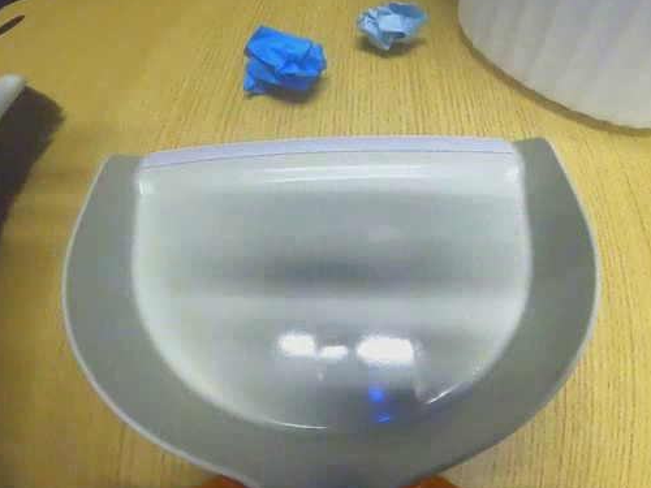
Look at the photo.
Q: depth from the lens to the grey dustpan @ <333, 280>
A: Close to 16.4 centimetres.
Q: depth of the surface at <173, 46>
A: Close to 26.3 centimetres.
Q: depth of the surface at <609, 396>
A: Close to 13.5 centimetres.
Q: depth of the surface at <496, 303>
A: Close to 15.1 centimetres.
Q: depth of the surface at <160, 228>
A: Close to 18.2 centimetres.
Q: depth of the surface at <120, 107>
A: Close to 23.6 centimetres.
